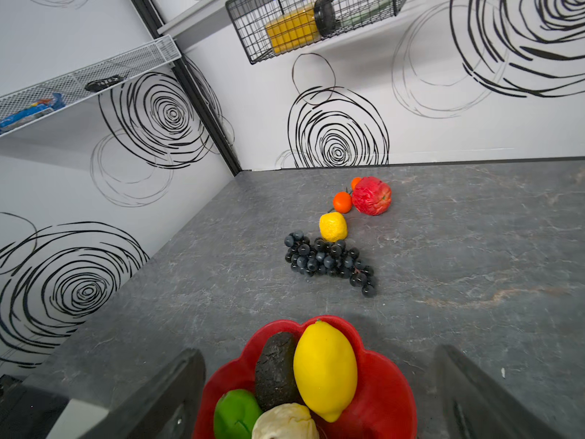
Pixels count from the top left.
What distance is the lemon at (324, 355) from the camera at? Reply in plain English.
Relative to the camera, the lemon at (324, 355) sits at a depth of 0.258m.

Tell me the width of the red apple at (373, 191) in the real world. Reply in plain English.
The estimated width of the red apple at (373, 191) is 0.074m.

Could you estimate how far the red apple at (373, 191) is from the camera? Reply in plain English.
From the look of it, the red apple at (373, 191) is 0.459m from the camera.

